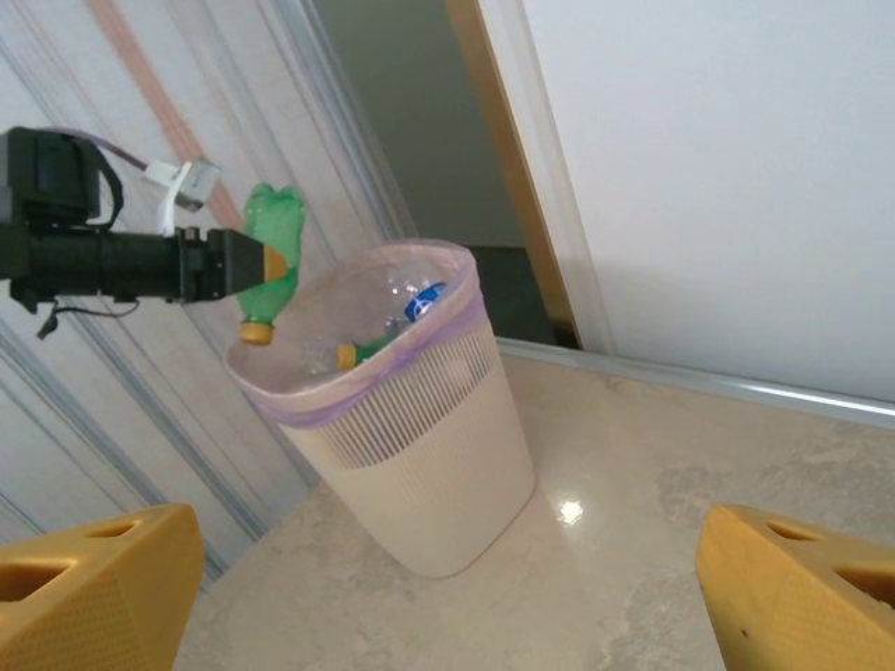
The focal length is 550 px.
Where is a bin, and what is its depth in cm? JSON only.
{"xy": [411, 434], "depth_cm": 51.6}
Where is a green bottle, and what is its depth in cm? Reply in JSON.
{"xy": [274, 213], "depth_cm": 53.6}
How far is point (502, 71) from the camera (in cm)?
73.3
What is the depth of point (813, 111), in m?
0.526
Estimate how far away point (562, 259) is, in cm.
87.1
